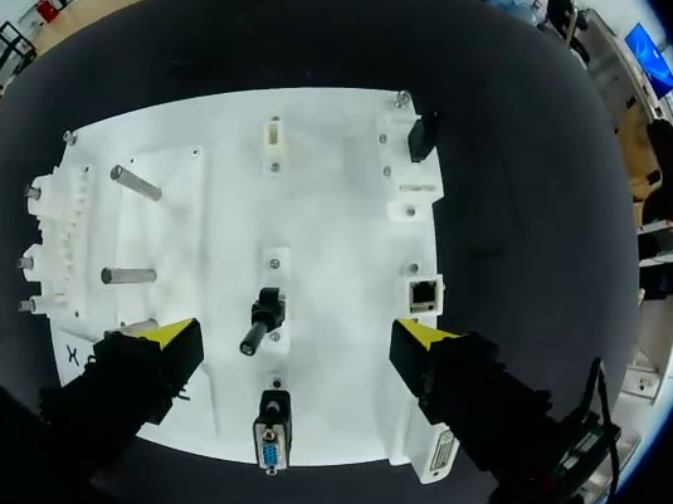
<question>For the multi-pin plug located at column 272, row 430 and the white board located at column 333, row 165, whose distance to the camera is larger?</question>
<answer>white board</answer>
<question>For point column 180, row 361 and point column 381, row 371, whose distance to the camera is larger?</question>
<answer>point column 381, row 371</answer>
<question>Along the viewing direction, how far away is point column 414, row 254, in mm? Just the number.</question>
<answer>150</answer>
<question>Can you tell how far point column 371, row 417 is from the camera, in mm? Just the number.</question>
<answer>143</answer>
